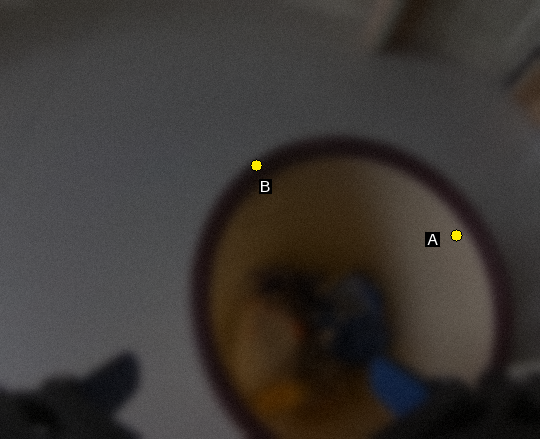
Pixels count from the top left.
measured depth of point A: 27.2 cm
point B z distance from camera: 23.7 cm
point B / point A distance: 18.0 cm
